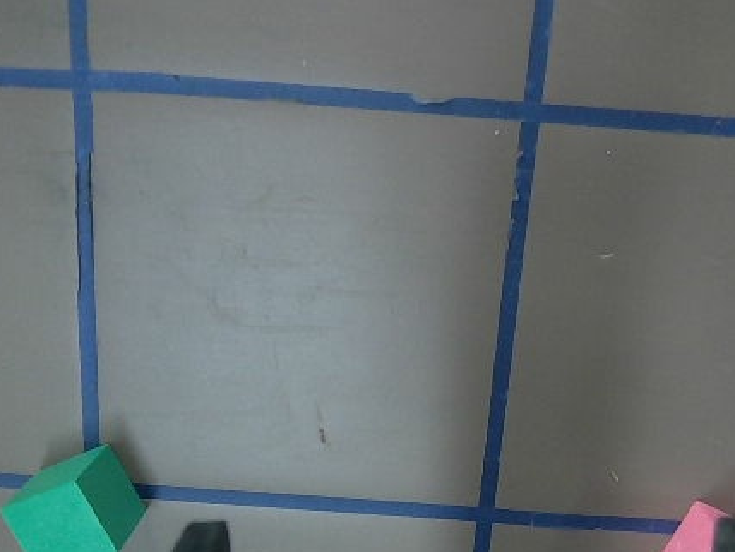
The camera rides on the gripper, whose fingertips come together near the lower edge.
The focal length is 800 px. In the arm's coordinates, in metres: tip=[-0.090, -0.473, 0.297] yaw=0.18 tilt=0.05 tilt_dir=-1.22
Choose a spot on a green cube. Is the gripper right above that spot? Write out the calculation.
Green cube: at (77, 511)
Going straight down, the gripper lands at: (440, 272)
Gap right in the picture ≈ -0.200 m
Gap up in the picture ≈ -0.119 m
Picture right, in the arm's axes = (cos(yaw), sin(yaw)) = (cos(0.18), sin(0.18)) = (0.984, 0.179)
Picture up, in the arm's axes = (-sin(yaw), cos(yaw)) = (-0.179, 0.984)
Move = gap right * picture right + gap up * picture up = -0.200 * (0.984, 0.179) + (-0.119) * (-0.179, 0.984) = (-0.175, -0.153) m
New position = tip + move = (-0.090, -0.473) + (-0.175, -0.153) = (-0.265, -0.626) m
Distance to move = sqrt((-0.175)^2 + (-0.153)^2) = 0.232 m
Lined up (within 0.02 m)? 0.232 >= 0.02, so no
